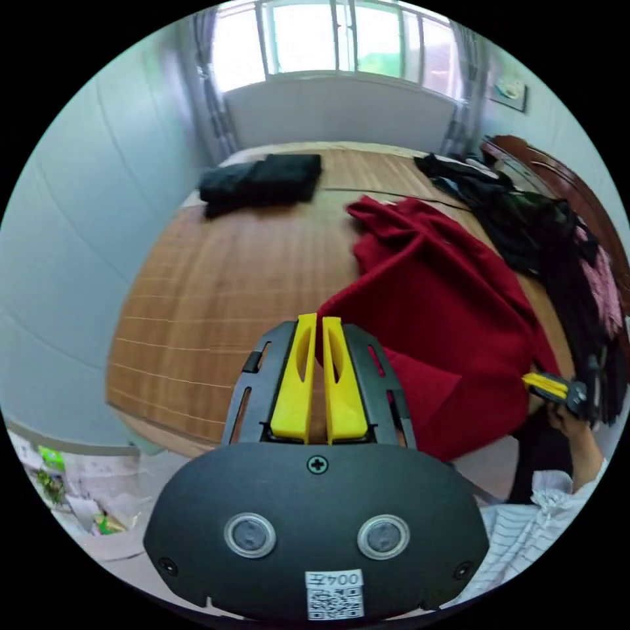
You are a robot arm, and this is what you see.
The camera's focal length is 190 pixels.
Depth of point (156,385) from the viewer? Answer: Approximately 0.272m.
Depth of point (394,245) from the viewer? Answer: Approximately 0.373m.
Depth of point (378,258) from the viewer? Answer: Approximately 0.361m.
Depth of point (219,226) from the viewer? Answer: Approximately 0.469m.
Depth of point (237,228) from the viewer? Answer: Approximately 0.459m.
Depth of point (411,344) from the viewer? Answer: Approximately 0.290m.
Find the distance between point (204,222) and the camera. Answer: Approximately 0.486m.
